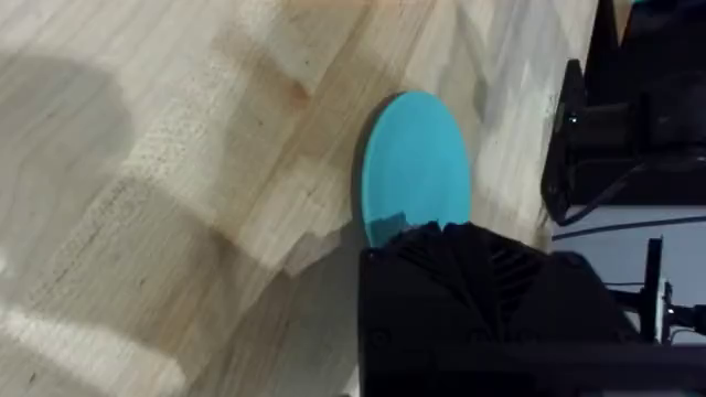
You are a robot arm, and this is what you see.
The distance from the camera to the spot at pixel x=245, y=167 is 6.0 in.
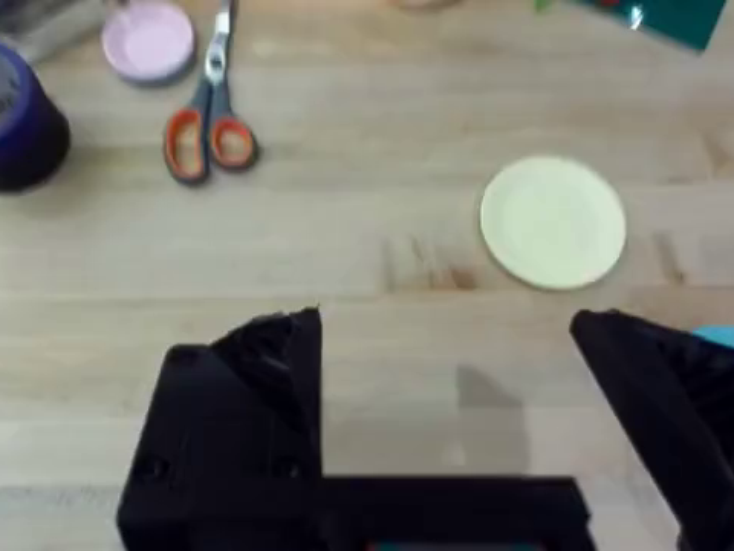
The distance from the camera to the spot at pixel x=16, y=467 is 15.0 in.
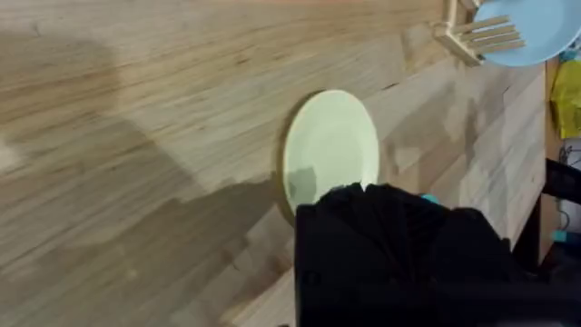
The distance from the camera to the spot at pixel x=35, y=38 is 5.2 in.
